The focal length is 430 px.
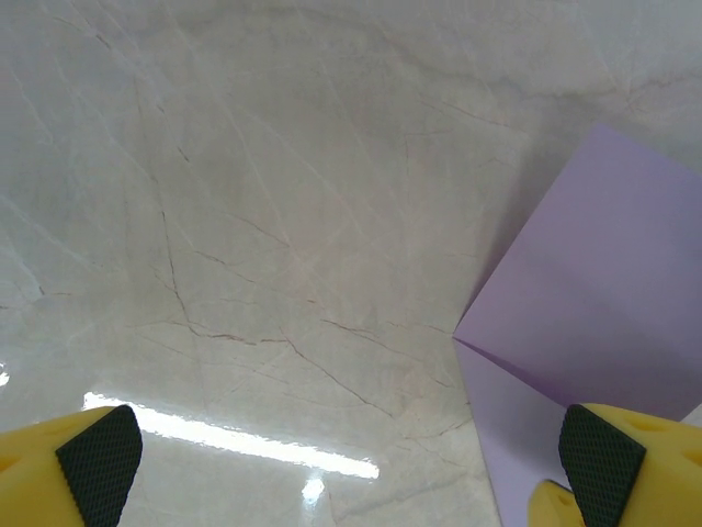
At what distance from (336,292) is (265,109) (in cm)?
7.1

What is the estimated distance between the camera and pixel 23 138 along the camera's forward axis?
0.127 meters

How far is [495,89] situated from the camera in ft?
0.574

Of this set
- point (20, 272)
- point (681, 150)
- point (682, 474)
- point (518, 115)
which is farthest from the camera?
point (681, 150)

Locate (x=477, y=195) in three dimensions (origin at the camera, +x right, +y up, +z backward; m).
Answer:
(0.056, 0.029, -0.181)

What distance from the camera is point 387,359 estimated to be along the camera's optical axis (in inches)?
7.07

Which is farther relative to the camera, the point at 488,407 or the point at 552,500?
the point at 488,407

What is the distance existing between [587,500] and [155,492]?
143 mm

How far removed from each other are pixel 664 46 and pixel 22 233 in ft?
0.899

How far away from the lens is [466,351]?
0.192 m

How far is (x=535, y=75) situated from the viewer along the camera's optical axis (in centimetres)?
18.0

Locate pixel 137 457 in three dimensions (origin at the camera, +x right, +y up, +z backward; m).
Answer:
(-0.045, -0.042, -0.093)

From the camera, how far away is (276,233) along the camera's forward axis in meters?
0.156

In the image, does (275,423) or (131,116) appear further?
(275,423)

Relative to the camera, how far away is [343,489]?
0.183 meters

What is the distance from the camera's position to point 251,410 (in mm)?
164

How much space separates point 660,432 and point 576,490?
2.3 centimetres
